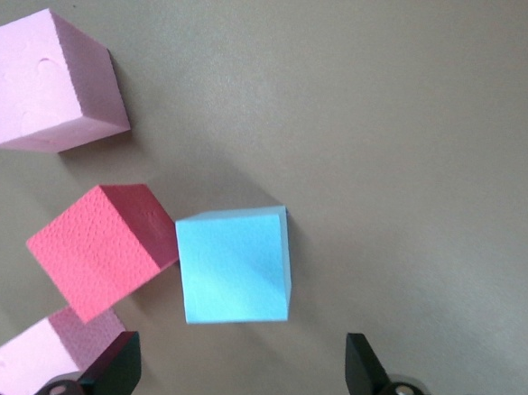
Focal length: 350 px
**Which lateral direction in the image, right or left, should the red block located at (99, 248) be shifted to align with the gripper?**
right

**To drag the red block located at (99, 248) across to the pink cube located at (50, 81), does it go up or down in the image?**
up

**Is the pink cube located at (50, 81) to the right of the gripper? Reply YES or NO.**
NO

